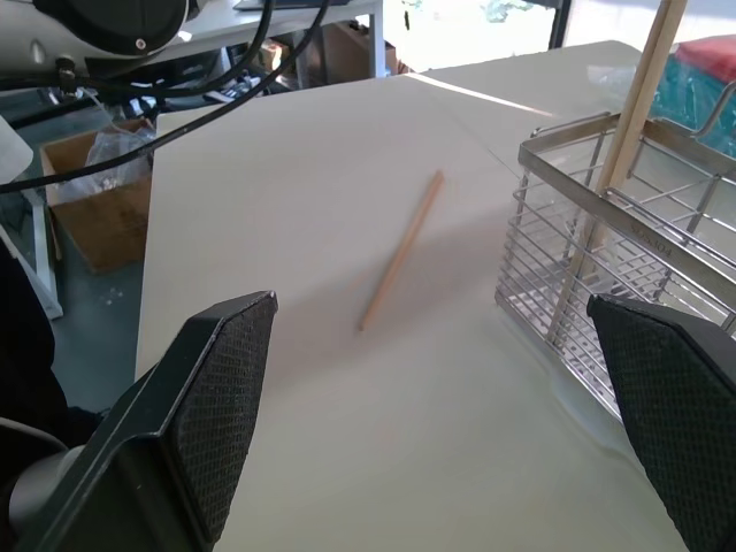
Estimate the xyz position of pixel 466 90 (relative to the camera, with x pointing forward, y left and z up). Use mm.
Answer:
(669, -156, 278)

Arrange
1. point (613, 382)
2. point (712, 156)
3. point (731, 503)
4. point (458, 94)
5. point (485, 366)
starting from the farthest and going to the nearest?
1. point (458, 94)
2. point (485, 366)
3. point (712, 156)
4. point (613, 382)
5. point (731, 503)

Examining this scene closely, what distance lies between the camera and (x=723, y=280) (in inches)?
6.61

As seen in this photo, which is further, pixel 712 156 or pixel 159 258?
pixel 159 258

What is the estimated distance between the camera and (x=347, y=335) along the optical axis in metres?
0.34

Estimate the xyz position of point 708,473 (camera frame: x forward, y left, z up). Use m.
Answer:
(0.065, -0.051, -0.029)

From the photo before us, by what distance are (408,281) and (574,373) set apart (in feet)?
0.47

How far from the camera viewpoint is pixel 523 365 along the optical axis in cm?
31.5

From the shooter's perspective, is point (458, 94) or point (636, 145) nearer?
point (636, 145)

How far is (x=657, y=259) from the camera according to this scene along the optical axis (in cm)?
19.7

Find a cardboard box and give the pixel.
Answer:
(98, 212)

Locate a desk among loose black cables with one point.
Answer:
[230, 25]

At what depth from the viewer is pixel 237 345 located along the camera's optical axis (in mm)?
79

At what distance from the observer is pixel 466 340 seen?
0.33m

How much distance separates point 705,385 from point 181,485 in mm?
77

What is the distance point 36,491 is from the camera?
14.50 inches

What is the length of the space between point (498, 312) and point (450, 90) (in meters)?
0.45

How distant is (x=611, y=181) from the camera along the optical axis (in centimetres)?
27.1

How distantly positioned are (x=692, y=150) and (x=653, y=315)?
215 mm
